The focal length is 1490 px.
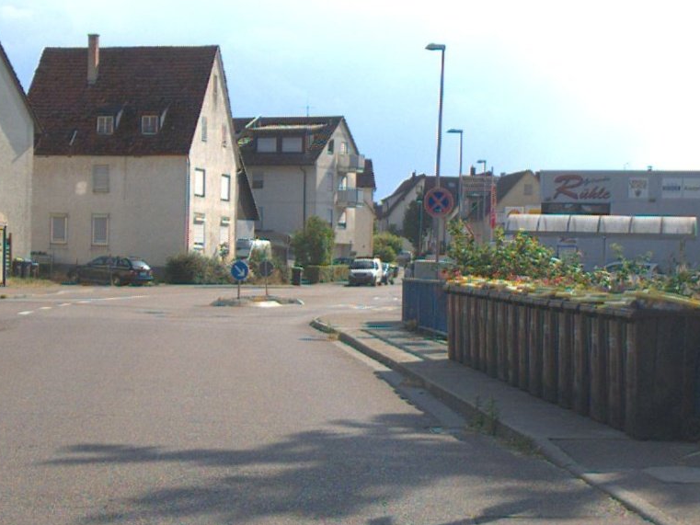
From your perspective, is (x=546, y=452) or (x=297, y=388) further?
(x=297, y=388)

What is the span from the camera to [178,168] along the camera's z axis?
260 feet

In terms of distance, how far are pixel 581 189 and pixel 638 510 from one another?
46858mm

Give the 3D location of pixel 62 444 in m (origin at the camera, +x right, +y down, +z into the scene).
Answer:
(-2.28, 1.37, 11.64)

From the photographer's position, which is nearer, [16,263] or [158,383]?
[158,383]

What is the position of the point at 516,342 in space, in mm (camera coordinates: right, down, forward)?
(1864, 861, 16808)

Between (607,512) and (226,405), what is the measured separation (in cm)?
622

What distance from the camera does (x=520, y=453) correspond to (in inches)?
477

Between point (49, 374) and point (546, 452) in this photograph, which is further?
point (49, 374)

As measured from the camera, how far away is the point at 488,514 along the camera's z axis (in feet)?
30.1

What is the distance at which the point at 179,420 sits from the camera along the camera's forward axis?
13463 mm

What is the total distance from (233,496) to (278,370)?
9957 mm

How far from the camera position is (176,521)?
8599mm

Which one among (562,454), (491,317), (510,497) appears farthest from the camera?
(491,317)

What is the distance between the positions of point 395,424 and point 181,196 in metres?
66.0

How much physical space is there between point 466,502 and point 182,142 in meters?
70.8

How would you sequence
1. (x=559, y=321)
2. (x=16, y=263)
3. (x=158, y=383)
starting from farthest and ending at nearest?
(x=16, y=263) > (x=158, y=383) > (x=559, y=321)

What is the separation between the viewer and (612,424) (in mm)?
12969

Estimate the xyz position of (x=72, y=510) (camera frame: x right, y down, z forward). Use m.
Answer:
(-1.66, 1.41, 8.81)

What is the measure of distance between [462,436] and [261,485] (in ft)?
13.4

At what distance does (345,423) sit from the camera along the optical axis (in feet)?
46.2

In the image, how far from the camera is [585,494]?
32.9ft

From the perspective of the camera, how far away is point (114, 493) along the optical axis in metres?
9.51
